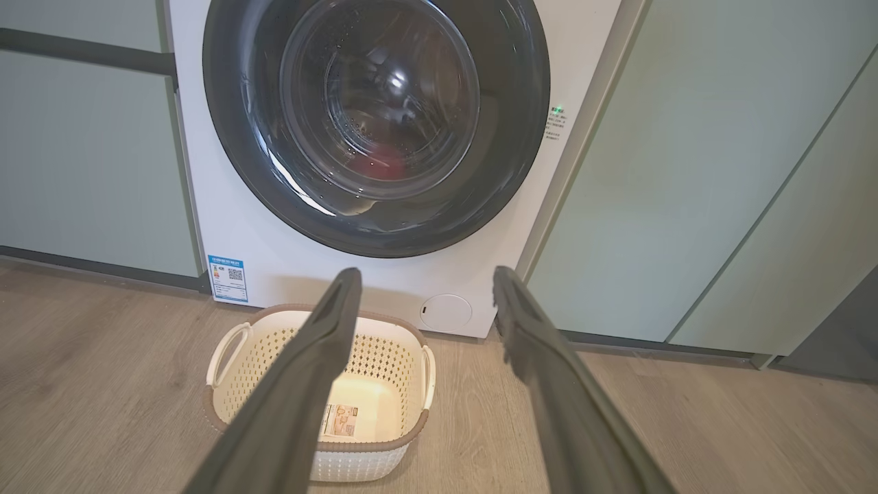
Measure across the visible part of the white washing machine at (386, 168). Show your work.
Real size: about 61.7 cm
Endpoints: (189, 168), (554, 168)
Size in the image = 554 - 189 = 365 px
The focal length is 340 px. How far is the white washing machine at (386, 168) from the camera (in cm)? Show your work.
Distance = focal length * real size / size in the image = 340 * 61.7 / 365 = 57.5 cm
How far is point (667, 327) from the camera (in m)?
0.801
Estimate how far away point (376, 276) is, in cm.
68.3
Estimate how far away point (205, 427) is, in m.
0.528
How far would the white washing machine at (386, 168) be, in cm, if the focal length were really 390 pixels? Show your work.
Distance = focal length * real size / size in the image = 390 * 61.7 / 365 = 65.9 cm
